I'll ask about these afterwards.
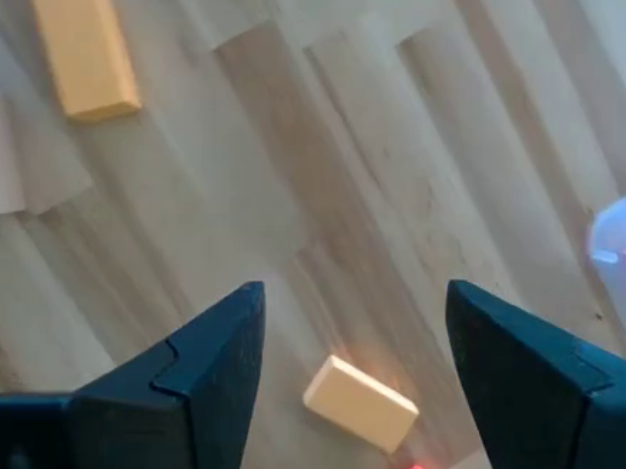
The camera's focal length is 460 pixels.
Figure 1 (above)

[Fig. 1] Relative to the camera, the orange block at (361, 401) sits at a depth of 0.263 metres.
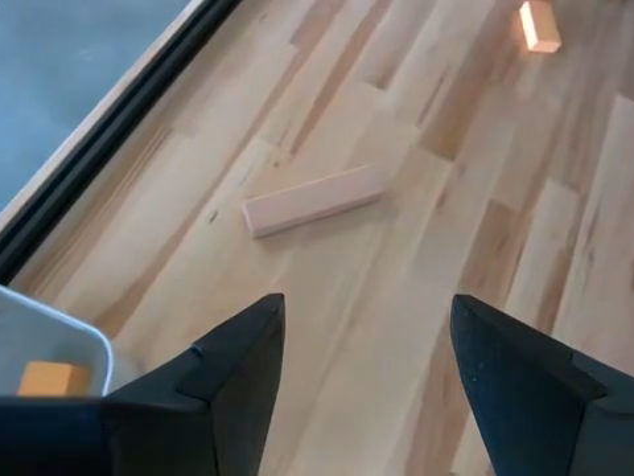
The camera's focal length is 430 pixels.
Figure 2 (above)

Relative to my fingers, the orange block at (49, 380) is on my left.
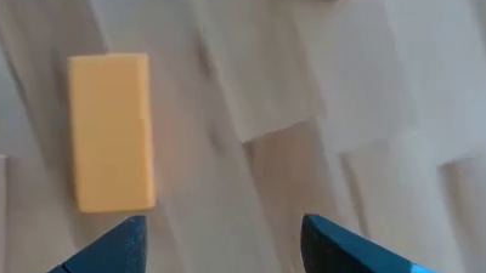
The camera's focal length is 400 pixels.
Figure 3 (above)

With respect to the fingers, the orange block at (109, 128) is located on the left.
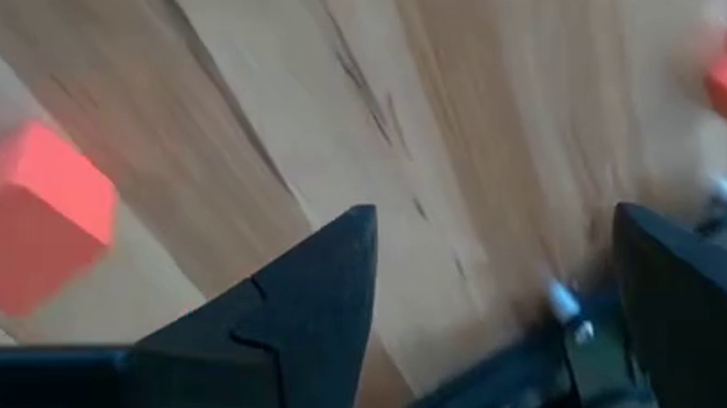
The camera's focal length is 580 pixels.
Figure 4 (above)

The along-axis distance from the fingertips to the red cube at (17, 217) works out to 0.027 metres.
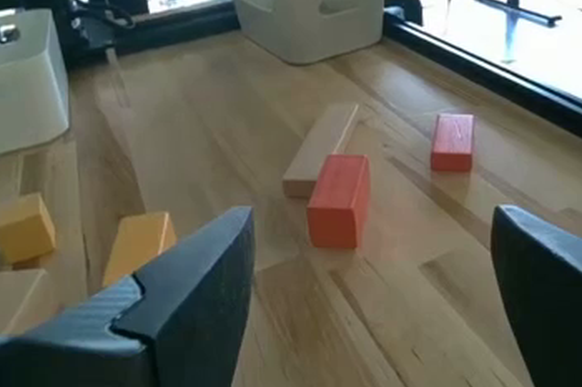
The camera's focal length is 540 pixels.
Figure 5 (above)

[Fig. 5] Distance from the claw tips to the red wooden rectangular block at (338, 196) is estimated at 0.224 metres.
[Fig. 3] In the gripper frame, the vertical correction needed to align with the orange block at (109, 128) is 0.015 metres up.
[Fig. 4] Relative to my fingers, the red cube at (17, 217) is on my left.
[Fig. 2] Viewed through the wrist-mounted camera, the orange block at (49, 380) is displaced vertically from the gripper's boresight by 0.125 metres down.
